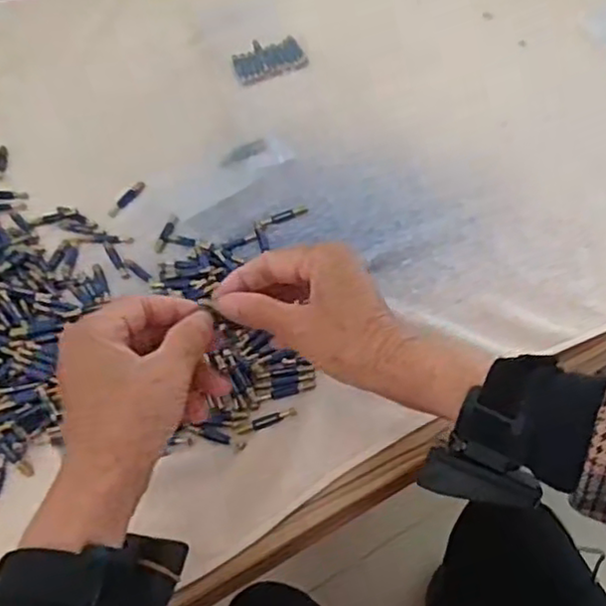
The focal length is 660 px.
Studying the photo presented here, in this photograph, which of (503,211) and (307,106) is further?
(307,106)

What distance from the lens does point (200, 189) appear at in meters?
0.600

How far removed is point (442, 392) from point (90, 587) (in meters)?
0.186

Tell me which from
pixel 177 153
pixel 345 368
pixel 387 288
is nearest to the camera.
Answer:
pixel 345 368

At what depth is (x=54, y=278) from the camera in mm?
565

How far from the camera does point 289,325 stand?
1.276 ft

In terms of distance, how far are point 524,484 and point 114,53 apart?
0.578m

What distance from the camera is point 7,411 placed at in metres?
0.493

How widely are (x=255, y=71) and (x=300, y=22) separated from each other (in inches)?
3.16

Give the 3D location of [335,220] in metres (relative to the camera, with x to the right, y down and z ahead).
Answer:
(0.032, -0.064, 0.558)

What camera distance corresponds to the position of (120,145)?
65.5 centimetres

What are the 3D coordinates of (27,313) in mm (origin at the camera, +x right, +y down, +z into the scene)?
(-188, 13, 539)

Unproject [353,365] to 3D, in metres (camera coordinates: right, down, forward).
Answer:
(0.030, 0.036, 0.366)

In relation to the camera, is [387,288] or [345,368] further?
[387,288]

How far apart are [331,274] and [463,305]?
0.468 feet

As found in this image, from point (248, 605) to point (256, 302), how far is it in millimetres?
382

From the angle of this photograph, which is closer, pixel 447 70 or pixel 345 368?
pixel 345 368

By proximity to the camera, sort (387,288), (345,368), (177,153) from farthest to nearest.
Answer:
(177,153), (387,288), (345,368)

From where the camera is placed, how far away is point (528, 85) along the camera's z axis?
0.624 metres

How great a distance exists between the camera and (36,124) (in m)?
0.690

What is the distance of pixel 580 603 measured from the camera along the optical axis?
566mm

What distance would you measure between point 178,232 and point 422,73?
0.930 feet

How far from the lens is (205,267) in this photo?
53.7 cm
